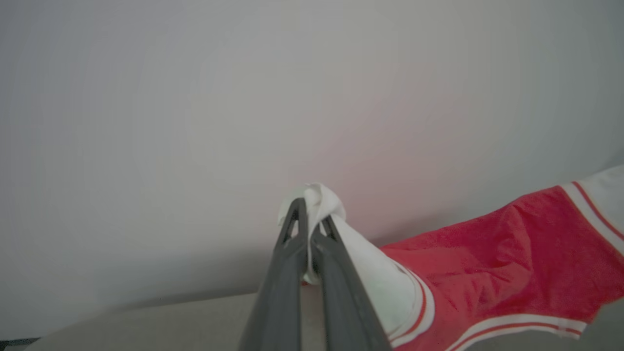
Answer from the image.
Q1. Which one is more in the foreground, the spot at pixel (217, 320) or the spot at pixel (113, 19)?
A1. the spot at pixel (113, 19)

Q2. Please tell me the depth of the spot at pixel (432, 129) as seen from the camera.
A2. 13 in

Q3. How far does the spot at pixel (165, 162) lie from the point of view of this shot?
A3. 11 in

